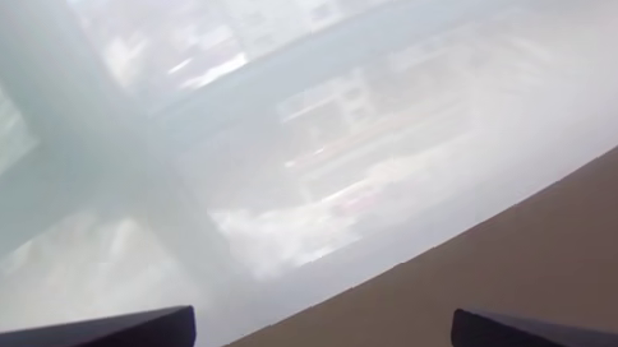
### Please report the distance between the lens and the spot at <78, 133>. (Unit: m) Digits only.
0.555

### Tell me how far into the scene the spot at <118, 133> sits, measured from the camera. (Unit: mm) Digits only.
571

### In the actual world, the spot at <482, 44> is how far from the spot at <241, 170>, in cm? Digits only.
42.0

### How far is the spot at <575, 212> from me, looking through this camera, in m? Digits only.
0.468

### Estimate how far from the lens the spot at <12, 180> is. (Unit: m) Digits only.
0.556

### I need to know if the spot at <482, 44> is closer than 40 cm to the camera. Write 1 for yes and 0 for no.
0

